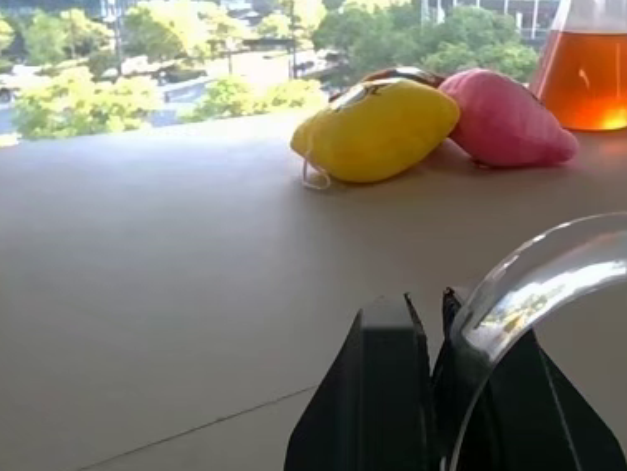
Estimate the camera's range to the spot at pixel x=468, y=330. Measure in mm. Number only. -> 78
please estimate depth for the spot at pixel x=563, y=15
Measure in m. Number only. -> 0.555
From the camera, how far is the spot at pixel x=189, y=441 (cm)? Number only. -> 21.1
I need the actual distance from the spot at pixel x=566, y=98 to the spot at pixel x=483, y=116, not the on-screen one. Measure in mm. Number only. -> 154
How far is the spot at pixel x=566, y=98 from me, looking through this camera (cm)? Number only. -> 56.9
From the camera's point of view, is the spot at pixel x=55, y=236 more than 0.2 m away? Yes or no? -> yes
